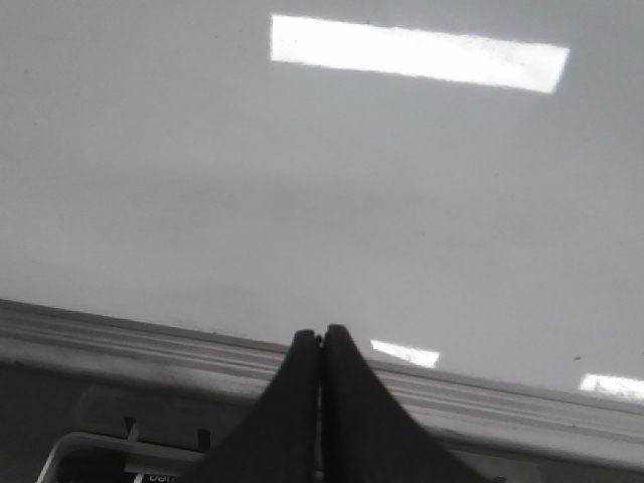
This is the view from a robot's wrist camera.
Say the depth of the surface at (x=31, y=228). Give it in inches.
I'd estimate 7.1 in.

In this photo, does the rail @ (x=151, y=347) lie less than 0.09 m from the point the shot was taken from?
no

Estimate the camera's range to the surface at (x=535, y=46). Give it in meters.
Its depth is about 0.181 m.

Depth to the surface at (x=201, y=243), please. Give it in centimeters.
I'd estimate 18.2 cm.

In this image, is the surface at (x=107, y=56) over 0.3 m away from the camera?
no

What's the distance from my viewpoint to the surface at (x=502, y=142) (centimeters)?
It's about 18.5 cm away.

